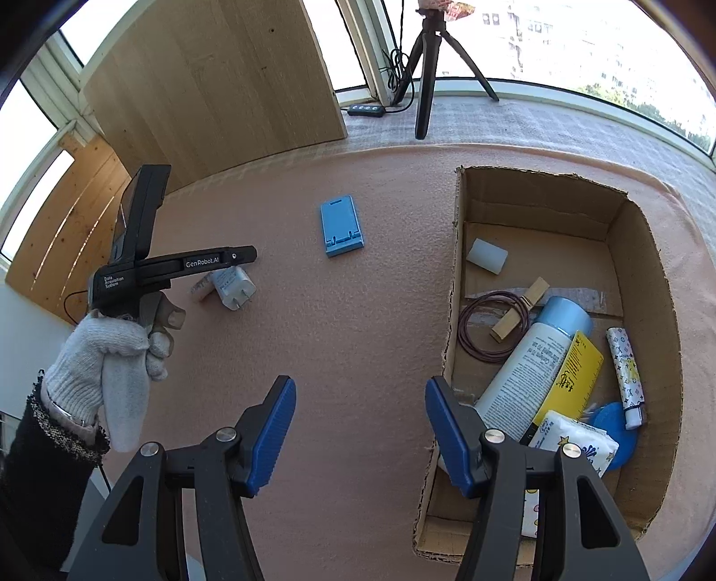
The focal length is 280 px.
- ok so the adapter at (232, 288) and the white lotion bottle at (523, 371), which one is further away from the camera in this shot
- The adapter is farther.
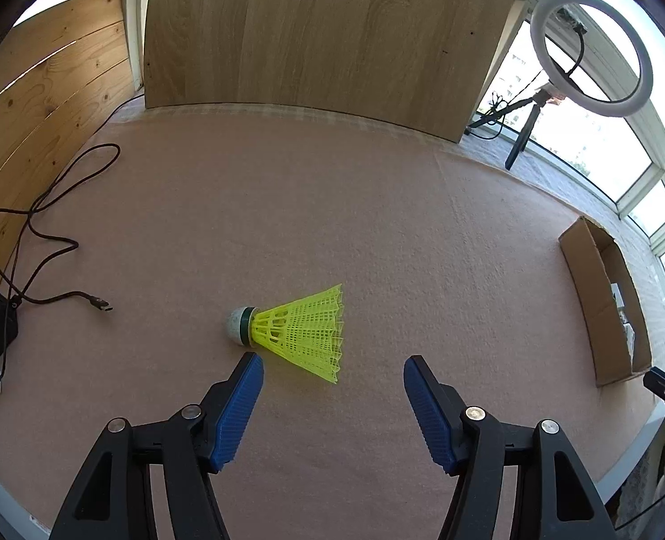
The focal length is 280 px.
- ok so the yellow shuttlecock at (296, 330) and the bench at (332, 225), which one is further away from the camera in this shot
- The bench is farther.
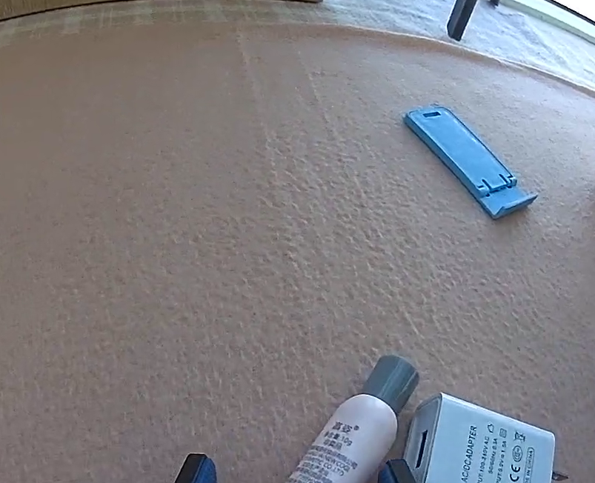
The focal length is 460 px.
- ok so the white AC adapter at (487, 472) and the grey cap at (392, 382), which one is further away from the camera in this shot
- The grey cap is farther.
